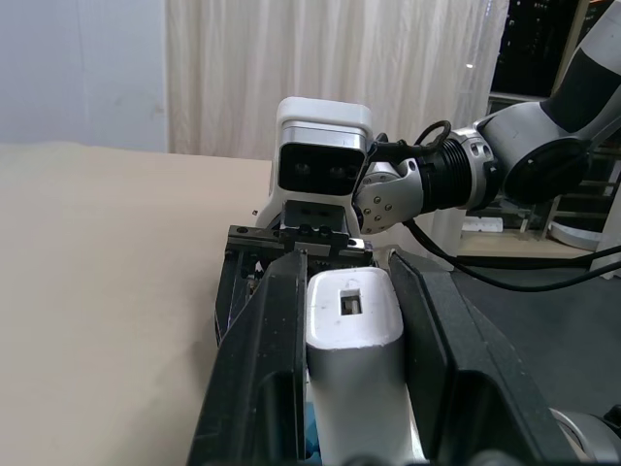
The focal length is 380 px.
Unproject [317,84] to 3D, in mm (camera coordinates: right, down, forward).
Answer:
(22, -500, 1268)

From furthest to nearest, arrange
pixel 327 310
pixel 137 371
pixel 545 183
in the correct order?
pixel 545 183 → pixel 137 371 → pixel 327 310

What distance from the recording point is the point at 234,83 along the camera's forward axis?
125.6 cm

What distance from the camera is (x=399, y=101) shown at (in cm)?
132.6

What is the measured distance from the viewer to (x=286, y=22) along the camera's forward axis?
118.4 centimetres

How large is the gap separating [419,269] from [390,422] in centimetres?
3.5

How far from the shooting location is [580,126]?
266mm

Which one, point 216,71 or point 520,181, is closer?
point 520,181

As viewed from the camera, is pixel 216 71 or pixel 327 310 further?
pixel 216 71

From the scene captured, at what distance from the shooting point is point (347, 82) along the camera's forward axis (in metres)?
1.277

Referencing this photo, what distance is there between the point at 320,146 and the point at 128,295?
15.6 centimetres

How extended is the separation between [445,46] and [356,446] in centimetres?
144.2

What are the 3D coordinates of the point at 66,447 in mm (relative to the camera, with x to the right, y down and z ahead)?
(-91, 79, 140)

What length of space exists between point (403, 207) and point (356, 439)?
0.704ft

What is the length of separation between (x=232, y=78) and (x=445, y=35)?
723 mm

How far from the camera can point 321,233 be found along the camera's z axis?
197mm

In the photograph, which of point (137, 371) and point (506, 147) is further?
point (506, 147)

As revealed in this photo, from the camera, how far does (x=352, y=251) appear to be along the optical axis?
20.7 cm

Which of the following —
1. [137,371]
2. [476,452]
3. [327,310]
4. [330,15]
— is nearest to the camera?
[476,452]

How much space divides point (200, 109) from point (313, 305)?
1.320 metres

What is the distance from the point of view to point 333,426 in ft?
0.288

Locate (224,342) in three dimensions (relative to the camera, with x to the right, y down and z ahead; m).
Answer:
(-0.015, 0.019, 0.068)

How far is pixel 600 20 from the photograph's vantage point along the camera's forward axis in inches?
10.33
